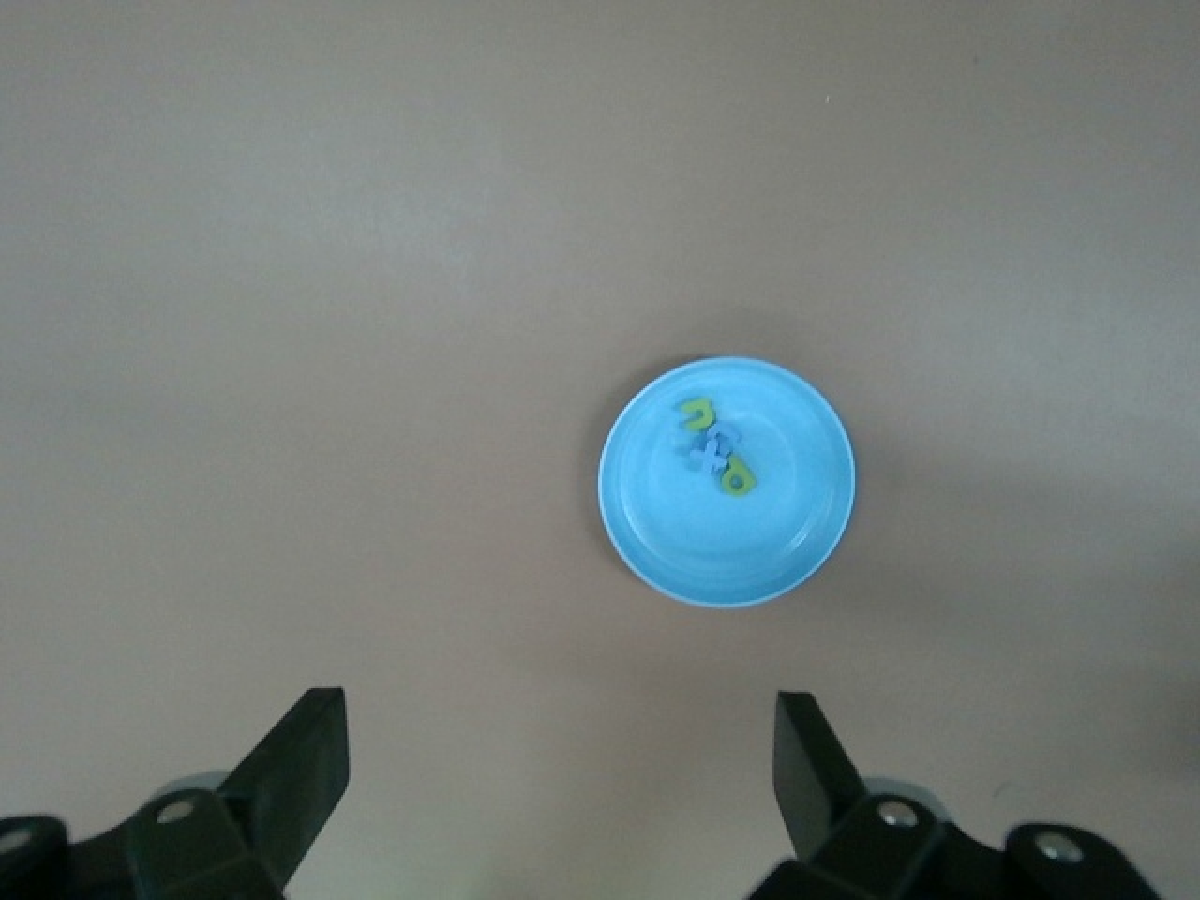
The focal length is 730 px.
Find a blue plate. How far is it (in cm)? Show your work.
Location: (709, 535)
Opposite edges: (599, 482), (854, 482)
Size in pixels = 854 − 599 = 255 px
Actual size ≈ 19.8 cm
Distance = focal length × actual size / size in pixels = 730 × 19.8 / 255 = 56.7 cm
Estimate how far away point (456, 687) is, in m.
0.63
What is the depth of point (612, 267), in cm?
56.3
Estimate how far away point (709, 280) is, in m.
0.56
